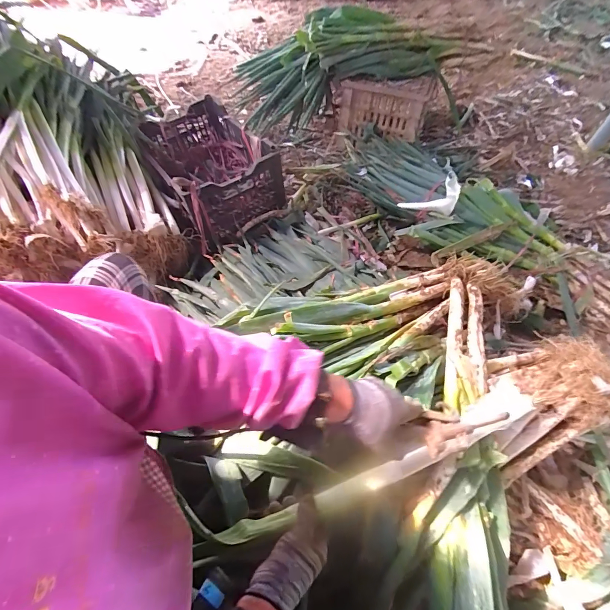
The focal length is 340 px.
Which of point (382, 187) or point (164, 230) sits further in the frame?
point (382, 187)

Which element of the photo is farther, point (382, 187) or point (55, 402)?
point (382, 187)

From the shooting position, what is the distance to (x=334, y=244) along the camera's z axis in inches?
43.91

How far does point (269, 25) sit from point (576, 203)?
6.658 ft

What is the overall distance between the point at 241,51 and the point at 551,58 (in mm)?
1867

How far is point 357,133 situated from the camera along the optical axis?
1383 millimetres

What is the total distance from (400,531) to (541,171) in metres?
1.566

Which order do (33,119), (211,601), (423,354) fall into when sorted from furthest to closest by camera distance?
(33,119) → (423,354) → (211,601)

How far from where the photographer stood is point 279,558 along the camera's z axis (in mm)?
391

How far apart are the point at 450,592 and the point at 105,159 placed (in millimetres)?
1336

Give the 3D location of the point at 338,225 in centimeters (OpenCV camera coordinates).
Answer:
(11.4, -27.0, 116.9)

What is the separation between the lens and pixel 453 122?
63.03 inches

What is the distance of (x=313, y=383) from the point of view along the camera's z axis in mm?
379

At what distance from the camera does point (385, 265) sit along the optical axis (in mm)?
1142

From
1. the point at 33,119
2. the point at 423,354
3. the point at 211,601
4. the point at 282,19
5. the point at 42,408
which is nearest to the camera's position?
the point at 42,408

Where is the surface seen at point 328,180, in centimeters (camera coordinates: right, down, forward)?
(8.3, -44.5, 122.0)

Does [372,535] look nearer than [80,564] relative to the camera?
No

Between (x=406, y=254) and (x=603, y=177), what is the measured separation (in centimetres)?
100.7

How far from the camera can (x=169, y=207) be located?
1.109m

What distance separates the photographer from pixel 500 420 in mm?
524

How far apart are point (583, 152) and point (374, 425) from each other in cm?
181.6

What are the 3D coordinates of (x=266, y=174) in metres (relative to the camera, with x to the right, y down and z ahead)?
(-0.122, -0.410, 1.079)

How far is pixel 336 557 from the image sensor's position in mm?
534
